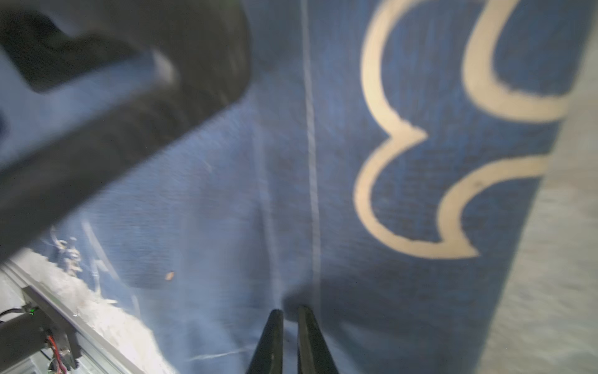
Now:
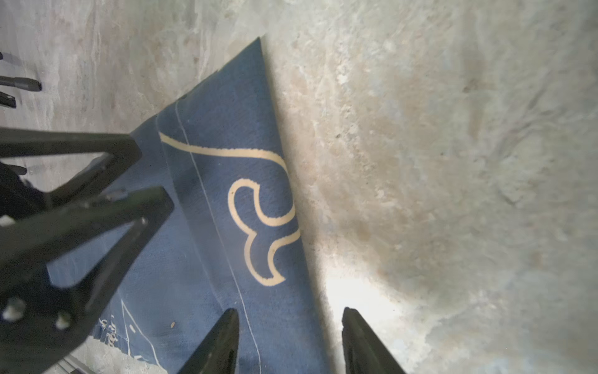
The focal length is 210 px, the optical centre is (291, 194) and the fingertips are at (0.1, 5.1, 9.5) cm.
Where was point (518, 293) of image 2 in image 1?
out of view
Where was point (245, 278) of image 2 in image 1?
[339, 222]
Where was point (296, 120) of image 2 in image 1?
out of view
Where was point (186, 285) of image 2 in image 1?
[204, 217]
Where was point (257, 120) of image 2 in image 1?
out of view
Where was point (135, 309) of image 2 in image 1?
[110, 240]
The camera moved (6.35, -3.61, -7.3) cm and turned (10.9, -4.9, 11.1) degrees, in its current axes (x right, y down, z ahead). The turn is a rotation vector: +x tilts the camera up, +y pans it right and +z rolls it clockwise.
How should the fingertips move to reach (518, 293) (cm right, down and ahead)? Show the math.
Match in image 1: out of view, so can't triangulate
Depth ≈ 8.7 cm
Right of the camera ≈ 9.4 cm
Down from the camera ≈ 3.8 cm
Offset = (right, down, depth) - fingertips = (9.4, 3.8, 8.7) - (0.1, 5.1, 9.5) = (9.3, -1.3, -0.8) cm
If I closed now, would that point be between the fingertips? no
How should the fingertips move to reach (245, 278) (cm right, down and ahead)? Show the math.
Match in image 1: (339, 222)
Lens distortion: small
Corrected for the turn = (339, 222) rotated by (-10.9, 4.9, -11.1) degrees = (370, 253)
Shift in x = 370 - 245 = 125 px
Pixels from centre = 370 - 291 = 79 px
Depth = (focal length * move right - pixels from centre * move ahead) / shift = (210 * 6.35 - 79 * (-7.3)) / 125 = (1333.5 - (-576.7)) / 125 = 1910.2 / 125 = 15.3 cm
Right of the camera ≈ -3.4 cm
Down from the camera ≈ 5.7 cm
Offset = (right, down, depth) - fingertips = (-3.4, 5.7, 15.3) - (0.1, 5.1, 9.5) = (-3.5, 0.6, 5.8) cm
If I closed now, would that point be between the fingertips? no
